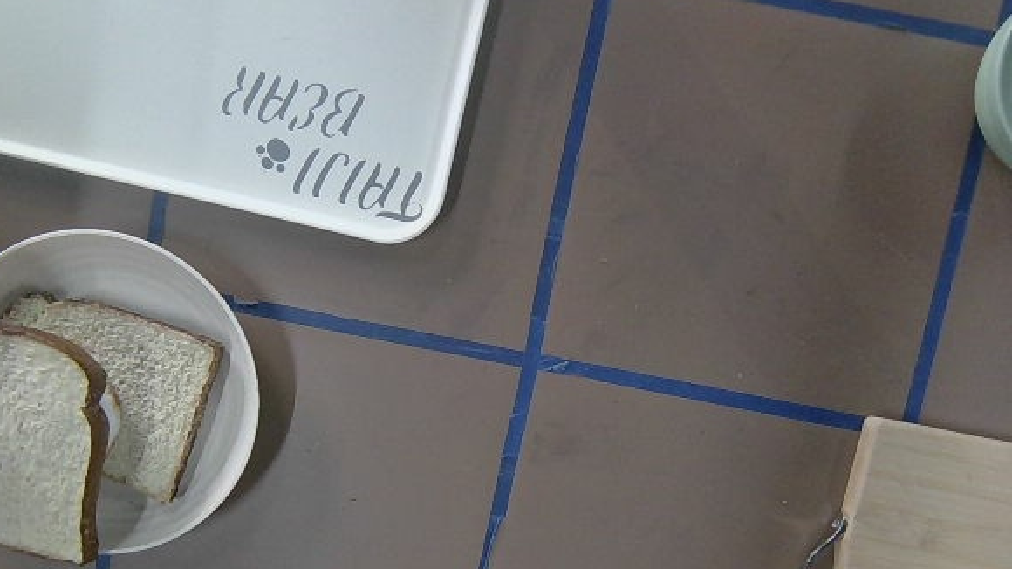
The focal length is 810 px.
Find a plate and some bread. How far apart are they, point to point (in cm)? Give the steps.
Plate: at (102, 266), depth ≈ 49.3 cm
Bread: at (21, 426), depth ≈ 45.1 cm
Gap across the image ≈ 9.9 cm
Depth gap = 49.3 - 45.1 = 4.2 cm
Straight-line distance = √(gap across the image² + depth gap²) = √(9.9² + 4.2²) = 10.8 cm
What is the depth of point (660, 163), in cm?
48.9
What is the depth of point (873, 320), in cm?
49.4
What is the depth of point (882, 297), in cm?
49.3
